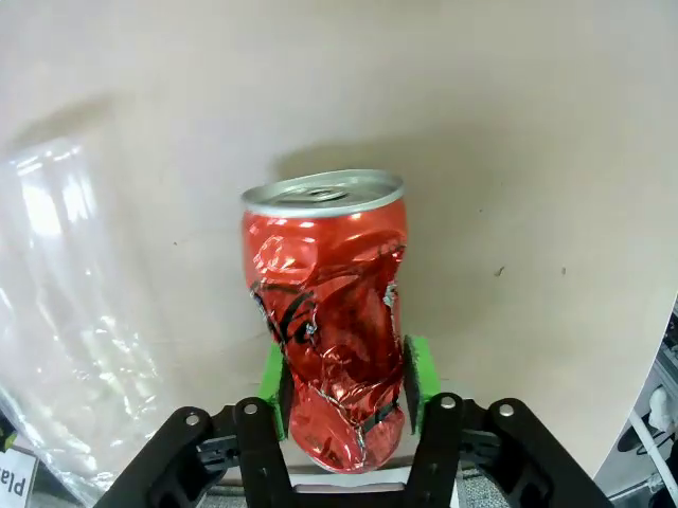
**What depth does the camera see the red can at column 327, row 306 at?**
112 millimetres

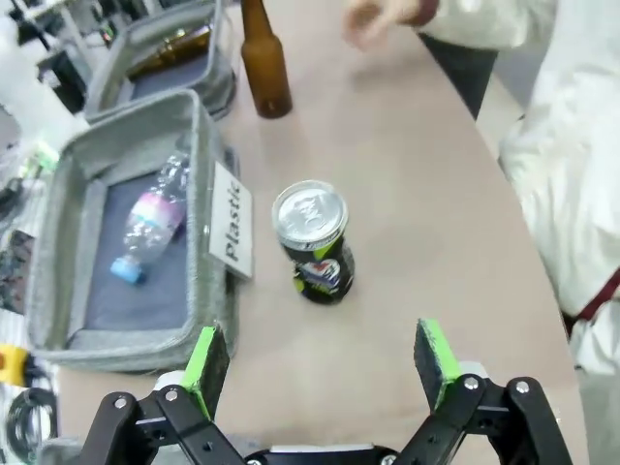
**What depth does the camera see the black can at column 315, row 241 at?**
241 millimetres

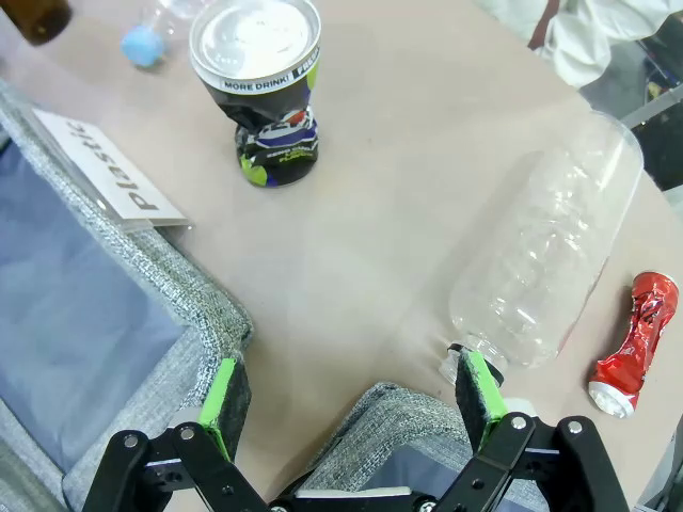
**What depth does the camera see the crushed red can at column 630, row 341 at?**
256 millimetres

